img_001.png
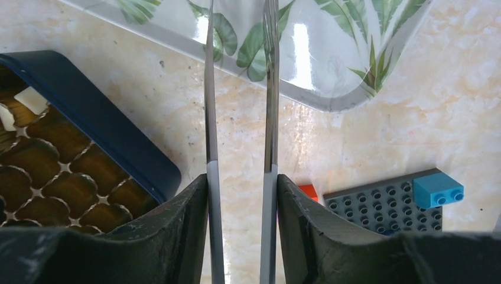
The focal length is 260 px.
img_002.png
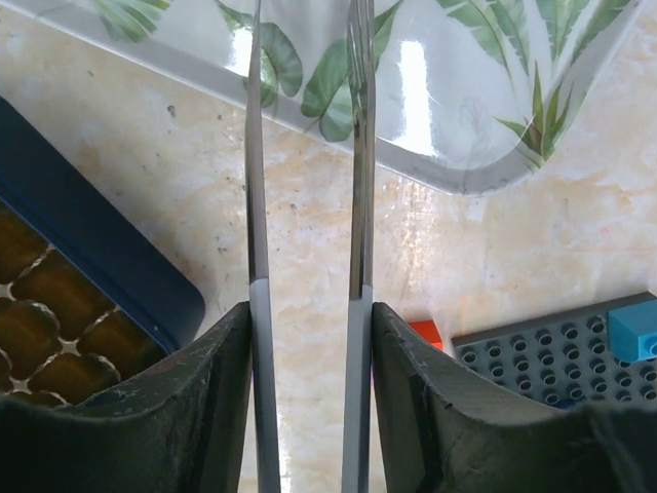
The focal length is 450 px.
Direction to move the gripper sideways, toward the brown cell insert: left.
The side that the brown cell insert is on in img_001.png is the left.
